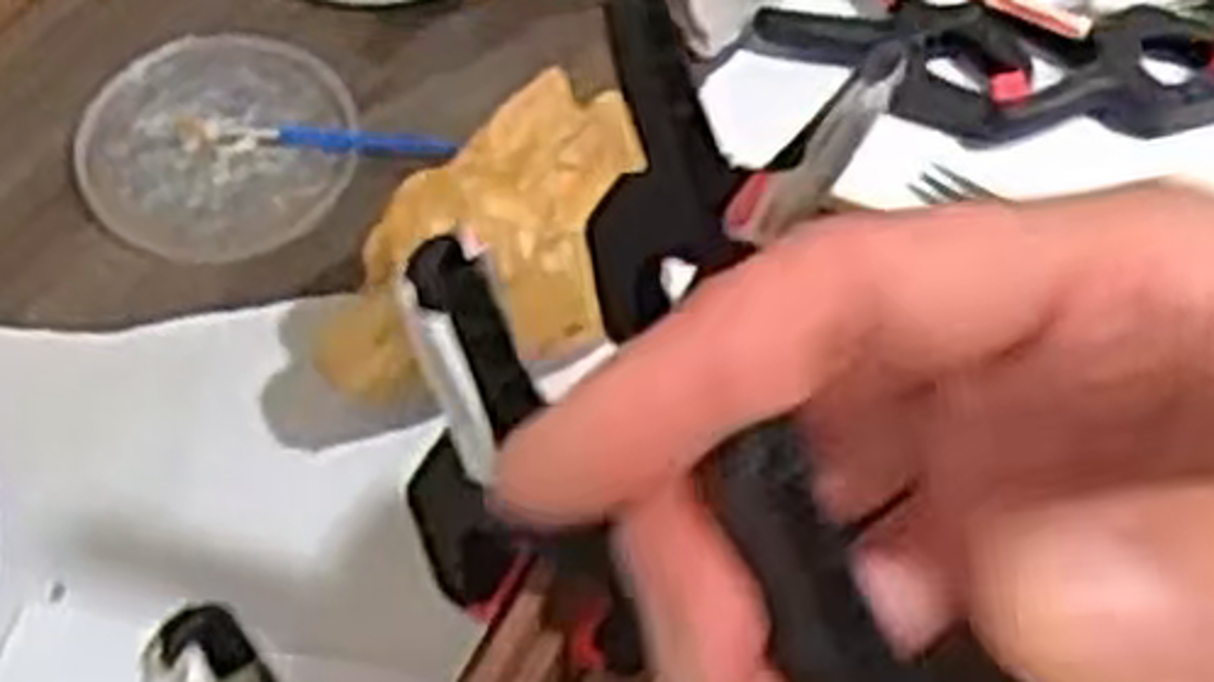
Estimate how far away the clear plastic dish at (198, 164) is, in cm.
71.4
